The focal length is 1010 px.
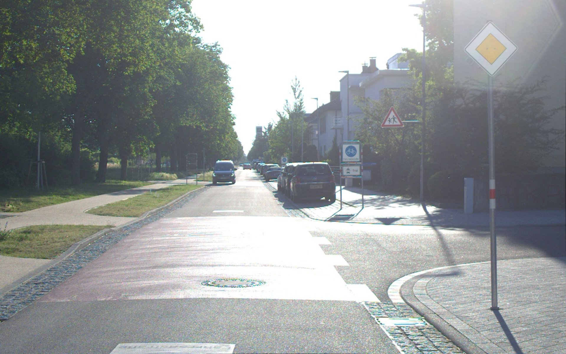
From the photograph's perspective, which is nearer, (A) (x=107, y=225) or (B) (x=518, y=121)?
(A) (x=107, y=225)

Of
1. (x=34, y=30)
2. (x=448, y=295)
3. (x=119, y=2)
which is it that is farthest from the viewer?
(x=119, y=2)

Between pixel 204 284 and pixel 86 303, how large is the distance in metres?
1.91

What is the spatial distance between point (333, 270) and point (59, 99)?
30.0 m

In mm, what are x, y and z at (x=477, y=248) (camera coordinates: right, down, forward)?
(3570, 1361, 18364)

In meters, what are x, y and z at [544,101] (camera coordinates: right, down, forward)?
(9.11, -2.46, 34.93)

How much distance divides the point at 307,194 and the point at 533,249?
74.5 feet

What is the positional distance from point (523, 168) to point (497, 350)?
25.3 metres

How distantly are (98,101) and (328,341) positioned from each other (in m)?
45.2

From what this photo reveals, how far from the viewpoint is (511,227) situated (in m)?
24.9

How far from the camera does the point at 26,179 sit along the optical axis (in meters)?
43.3

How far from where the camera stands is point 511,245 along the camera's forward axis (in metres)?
18.8

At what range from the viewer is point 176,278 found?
1383 cm

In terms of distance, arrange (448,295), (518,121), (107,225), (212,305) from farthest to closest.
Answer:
(518,121) → (107,225) → (448,295) → (212,305)

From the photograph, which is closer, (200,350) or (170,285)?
(200,350)

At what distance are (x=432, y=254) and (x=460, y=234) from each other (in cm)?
377

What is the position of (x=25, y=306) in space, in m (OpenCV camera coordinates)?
(-2.94, 1.52, 11.62)

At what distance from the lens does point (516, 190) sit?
28.1 meters

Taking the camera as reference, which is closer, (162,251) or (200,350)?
(200,350)

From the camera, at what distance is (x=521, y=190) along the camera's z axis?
28.1m

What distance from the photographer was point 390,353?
28.5 ft

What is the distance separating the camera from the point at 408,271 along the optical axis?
15.0 meters

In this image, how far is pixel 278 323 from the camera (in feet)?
33.1
